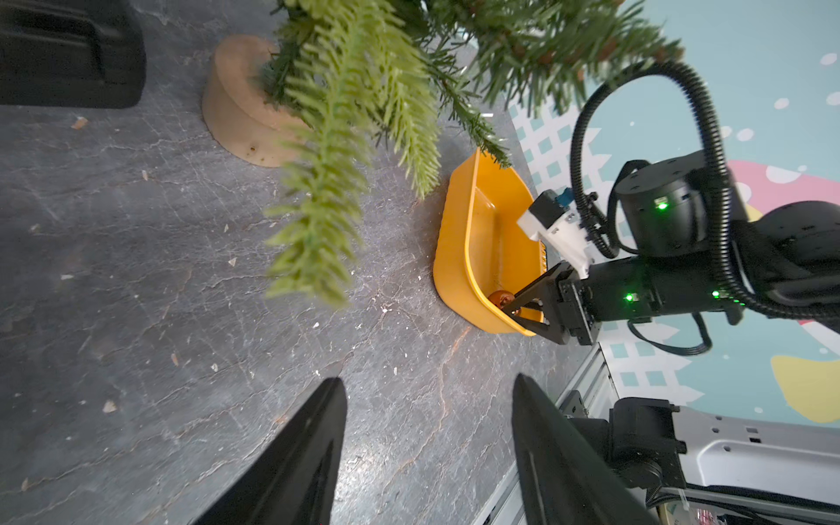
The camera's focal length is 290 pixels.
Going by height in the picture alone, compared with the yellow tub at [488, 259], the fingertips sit lower.
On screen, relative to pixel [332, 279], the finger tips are lower.
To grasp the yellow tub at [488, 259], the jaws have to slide right.
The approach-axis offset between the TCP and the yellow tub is 352 mm.
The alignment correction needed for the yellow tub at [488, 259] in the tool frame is 105 mm right and 129 mm down.
